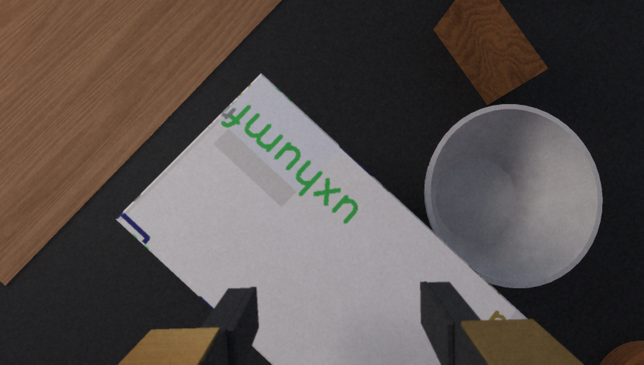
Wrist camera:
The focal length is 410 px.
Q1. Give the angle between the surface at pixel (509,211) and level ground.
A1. 0°

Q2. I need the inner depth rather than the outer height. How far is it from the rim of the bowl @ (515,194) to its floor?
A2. 0.05 m

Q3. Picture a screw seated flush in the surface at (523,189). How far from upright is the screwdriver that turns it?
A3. 62°

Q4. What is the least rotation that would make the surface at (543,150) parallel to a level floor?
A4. 67°

